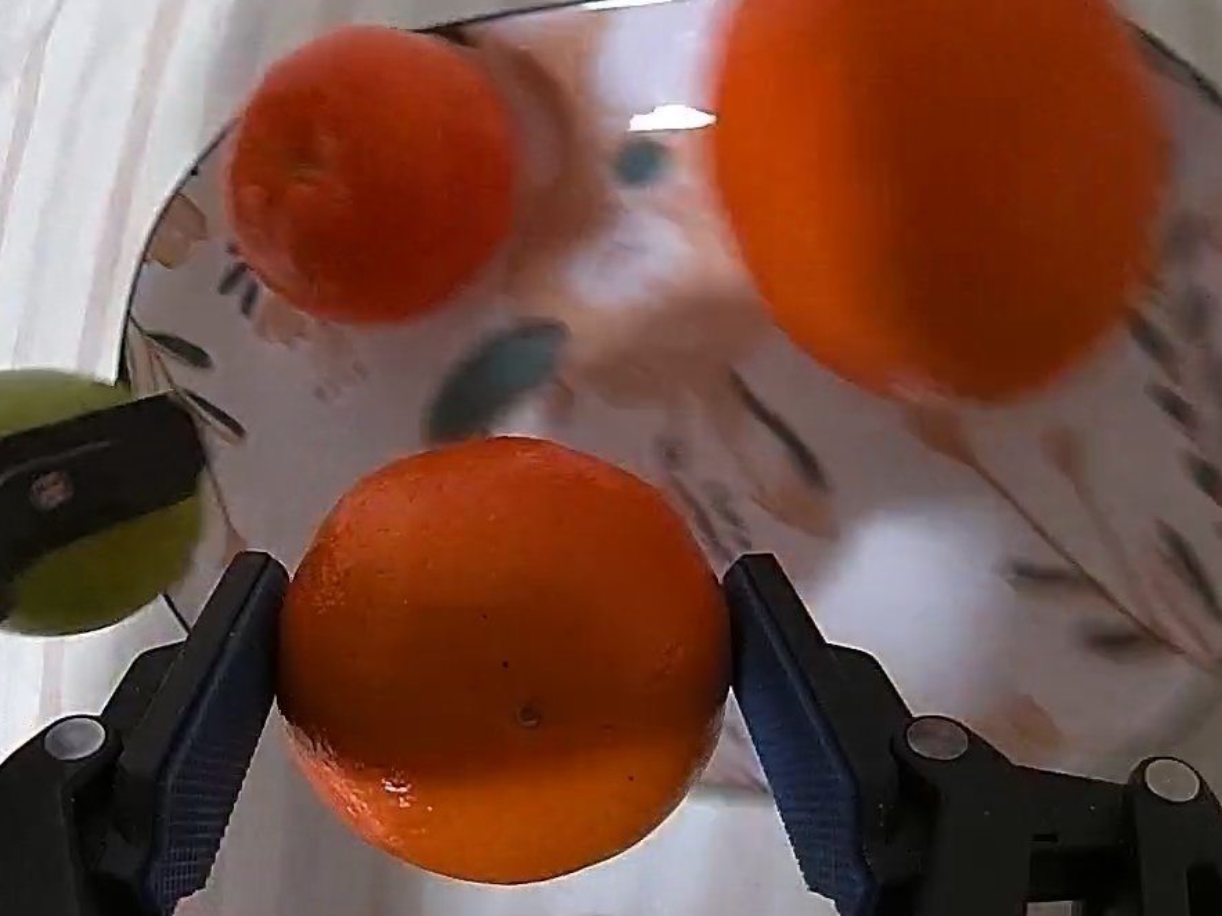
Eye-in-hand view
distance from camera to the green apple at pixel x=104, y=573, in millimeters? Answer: Roughly 139 mm from the viewpoint.
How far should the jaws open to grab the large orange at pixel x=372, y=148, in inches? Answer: Close to 2 in.
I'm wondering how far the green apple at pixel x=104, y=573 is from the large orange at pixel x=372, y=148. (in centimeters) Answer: Somewhere around 9 cm.
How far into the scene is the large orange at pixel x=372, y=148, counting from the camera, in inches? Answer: Around 6 in.
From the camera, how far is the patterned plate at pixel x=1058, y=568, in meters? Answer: It's roughly 0.14 m from the lens.
